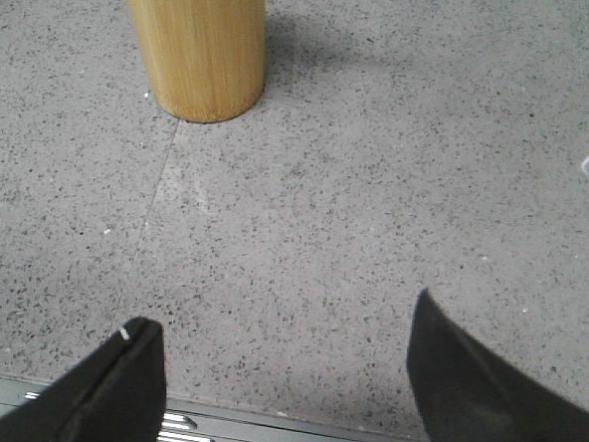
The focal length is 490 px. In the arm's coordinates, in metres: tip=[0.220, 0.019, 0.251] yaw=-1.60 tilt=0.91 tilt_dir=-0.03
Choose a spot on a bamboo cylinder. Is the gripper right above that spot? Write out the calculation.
Bamboo cylinder: at (201, 34)
Spot straight below the gripper: (289, 434)
Gap right in the image ~ -0.042 m
Gap up in the image ~ 0.194 m
Image right, in the arm's axes = (cos(yaw), sin(yaw)) = (cos(-1.60), sin(-1.60)) = (-0.029, -1.000)
Image up, in the arm's axes = (-sin(yaw), cos(yaw)) = (1.000, -0.029)
Move = gap right * image right + gap up * image up = -0.042 * (-0.029, -1.000) + 0.194 * (1.000, -0.029) = (0.195, 0.036) m
Goal = tip + move = (0.220, 0.019) + (0.195, 0.036) = (0.415, 0.055) m
Distance to move = sqrt(0.195**2 + 0.036**2) = 0.198 m
Lined up (within 0.02 m)? 0.198 >= 0.02, so no
